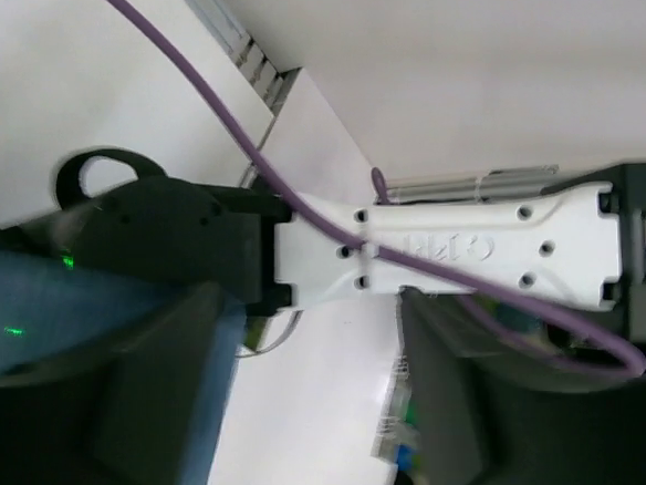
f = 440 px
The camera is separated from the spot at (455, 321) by 10.6 centimeters.
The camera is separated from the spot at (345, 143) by 72.6 centimeters.
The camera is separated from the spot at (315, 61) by 61.3 centimeters.
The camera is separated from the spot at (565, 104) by 55.6 centimeters.
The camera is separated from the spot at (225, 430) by 50.8 centimeters.
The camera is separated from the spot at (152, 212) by 14.2 centimeters.
